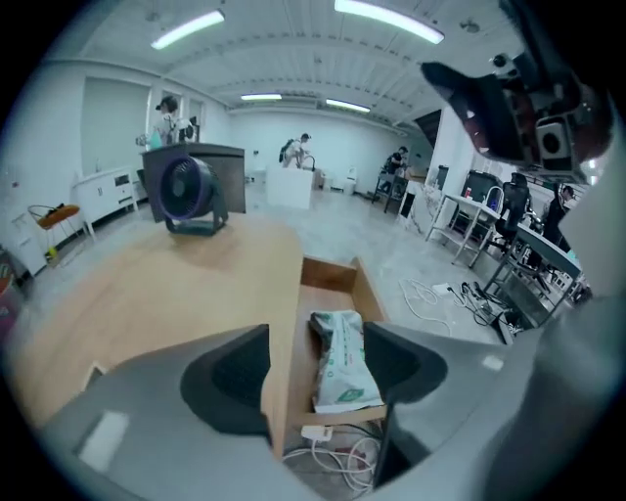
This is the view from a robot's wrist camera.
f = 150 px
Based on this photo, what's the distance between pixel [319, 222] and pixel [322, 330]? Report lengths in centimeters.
168.5 cm
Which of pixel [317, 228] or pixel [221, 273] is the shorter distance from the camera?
pixel [221, 273]
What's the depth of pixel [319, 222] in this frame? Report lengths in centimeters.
184.9 cm
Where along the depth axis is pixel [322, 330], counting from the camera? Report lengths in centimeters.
24.6 cm
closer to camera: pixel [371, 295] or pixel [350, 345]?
pixel [350, 345]
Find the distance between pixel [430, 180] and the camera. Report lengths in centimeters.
238.7 cm
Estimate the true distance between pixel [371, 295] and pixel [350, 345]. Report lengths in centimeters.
12.7 cm
